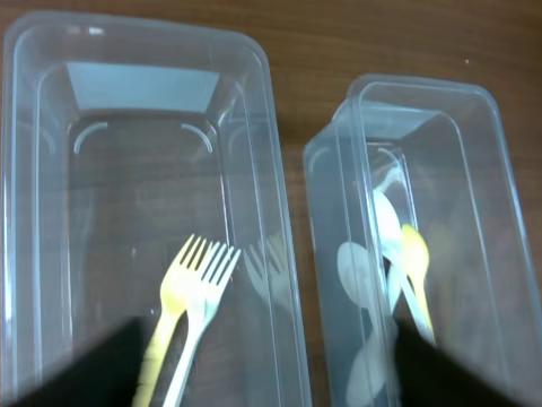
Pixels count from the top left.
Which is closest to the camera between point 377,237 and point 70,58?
point 70,58
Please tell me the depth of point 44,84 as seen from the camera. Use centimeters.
20
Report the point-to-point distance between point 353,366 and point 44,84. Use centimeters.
29
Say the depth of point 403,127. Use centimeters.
32
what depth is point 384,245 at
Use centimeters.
32
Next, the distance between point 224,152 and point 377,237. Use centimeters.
14
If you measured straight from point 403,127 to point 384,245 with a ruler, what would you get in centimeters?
11
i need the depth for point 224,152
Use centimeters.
29
